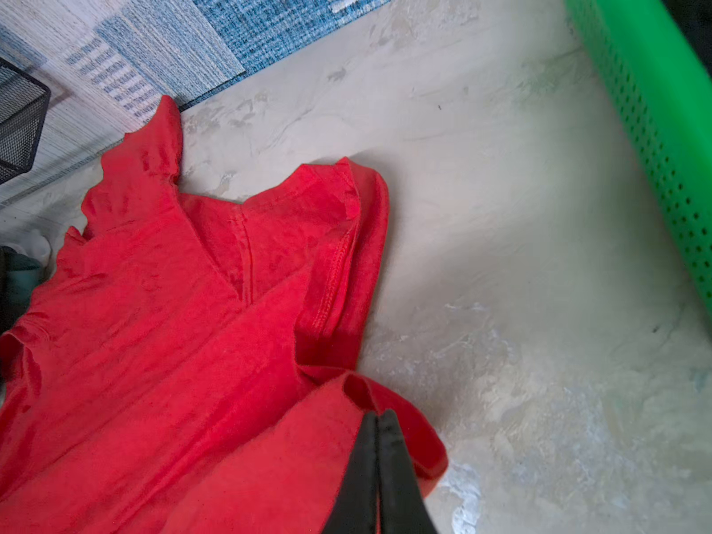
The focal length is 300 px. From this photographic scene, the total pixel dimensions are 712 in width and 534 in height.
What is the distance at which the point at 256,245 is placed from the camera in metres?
0.291

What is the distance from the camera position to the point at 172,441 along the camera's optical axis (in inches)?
10.23

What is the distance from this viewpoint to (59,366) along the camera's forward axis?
36.5cm

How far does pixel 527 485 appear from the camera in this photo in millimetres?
154

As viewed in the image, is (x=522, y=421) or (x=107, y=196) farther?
(x=107, y=196)

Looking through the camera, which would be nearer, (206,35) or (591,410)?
(591,410)

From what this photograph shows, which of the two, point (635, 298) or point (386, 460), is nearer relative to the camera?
point (386, 460)

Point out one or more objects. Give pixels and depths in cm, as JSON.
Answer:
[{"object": "red cloth", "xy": [164, 346], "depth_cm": 30.5}]

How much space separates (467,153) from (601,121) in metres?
0.088

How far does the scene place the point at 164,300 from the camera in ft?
1.074

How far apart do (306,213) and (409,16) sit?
222 mm

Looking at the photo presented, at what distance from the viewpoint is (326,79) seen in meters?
0.328

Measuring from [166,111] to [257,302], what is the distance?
0.335 m

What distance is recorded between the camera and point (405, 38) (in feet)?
0.970

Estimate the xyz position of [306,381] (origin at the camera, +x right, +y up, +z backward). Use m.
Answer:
(-0.033, -0.074, -0.211)

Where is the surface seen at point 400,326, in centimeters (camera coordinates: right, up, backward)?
(3.2, -3.9, -21.0)

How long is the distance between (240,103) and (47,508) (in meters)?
0.426

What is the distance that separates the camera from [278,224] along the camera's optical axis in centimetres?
28.4
